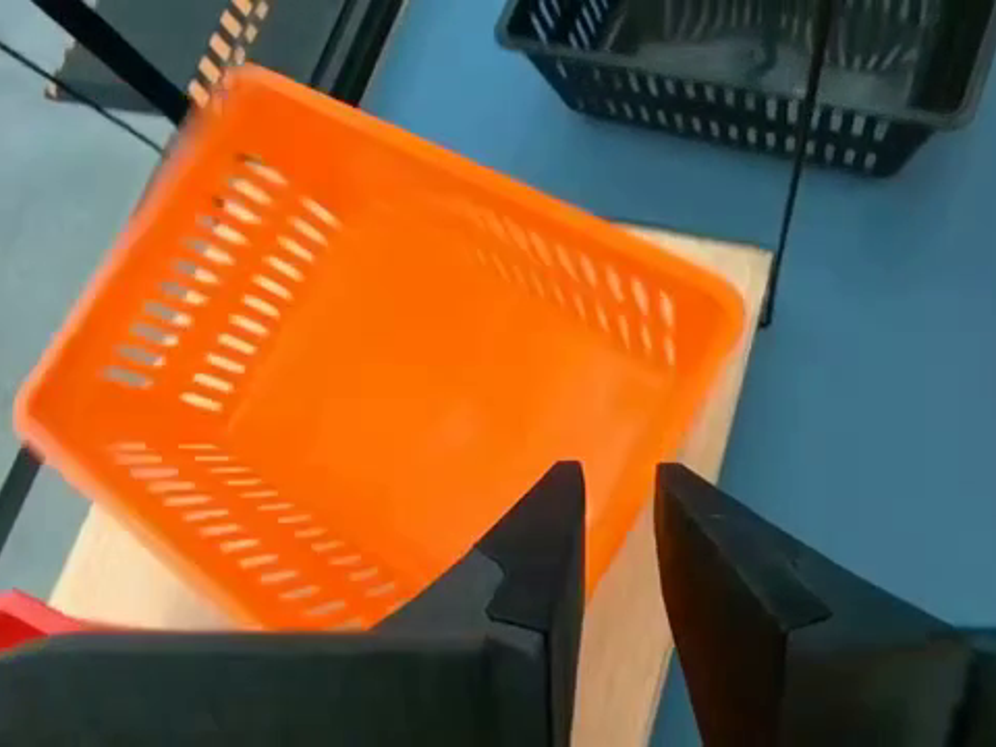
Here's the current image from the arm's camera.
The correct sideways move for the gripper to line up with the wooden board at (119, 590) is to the left.
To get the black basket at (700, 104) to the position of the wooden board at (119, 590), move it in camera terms 0.197 m left, 0.166 m down and 0.007 m back.
